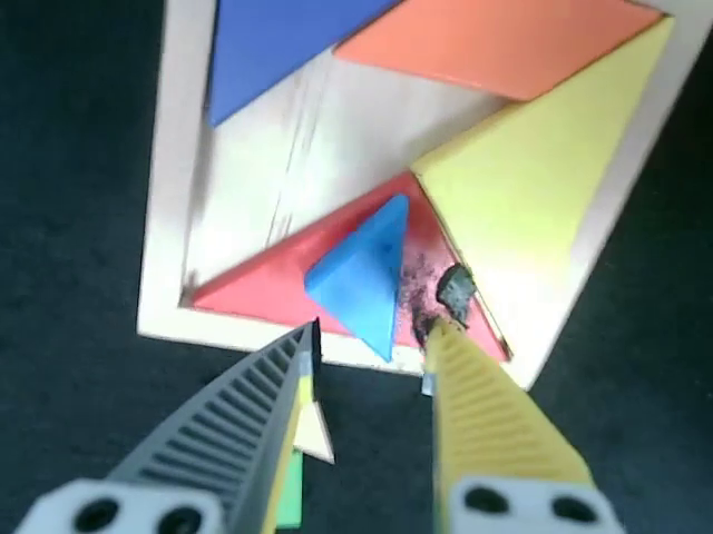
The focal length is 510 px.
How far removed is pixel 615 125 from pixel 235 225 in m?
0.098

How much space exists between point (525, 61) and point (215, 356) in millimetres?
113

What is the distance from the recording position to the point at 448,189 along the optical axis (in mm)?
127

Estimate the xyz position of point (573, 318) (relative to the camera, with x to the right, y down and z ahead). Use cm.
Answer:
(7.0, 1.8, 15.6)

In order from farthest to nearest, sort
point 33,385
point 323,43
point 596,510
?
point 33,385 → point 323,43 → point 596,510

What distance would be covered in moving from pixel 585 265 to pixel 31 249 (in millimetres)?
148

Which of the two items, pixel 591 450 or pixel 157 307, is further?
pixel 591 450

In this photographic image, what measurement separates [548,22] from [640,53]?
25mm

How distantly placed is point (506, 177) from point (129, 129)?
0.092 m

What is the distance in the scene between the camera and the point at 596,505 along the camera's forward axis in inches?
2.81

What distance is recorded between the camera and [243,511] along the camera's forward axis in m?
0.076

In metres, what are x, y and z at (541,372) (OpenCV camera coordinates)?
(0.064, 0.036, 0.165)

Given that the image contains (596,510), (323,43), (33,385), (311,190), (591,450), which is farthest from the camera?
(591,450)

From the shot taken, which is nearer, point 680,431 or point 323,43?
point 323,43

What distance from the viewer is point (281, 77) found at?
10.9 cm

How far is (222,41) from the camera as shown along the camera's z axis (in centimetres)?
10.5

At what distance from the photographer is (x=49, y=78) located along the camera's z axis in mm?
111

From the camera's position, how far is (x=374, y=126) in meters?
0.121

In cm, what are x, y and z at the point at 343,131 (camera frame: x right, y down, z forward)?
(0.0, -3.1, 12.1)

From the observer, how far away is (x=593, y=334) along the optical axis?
160mm

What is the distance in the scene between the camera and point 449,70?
4.49 inches

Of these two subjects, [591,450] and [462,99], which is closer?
[462,99]

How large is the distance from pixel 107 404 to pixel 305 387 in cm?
7.7
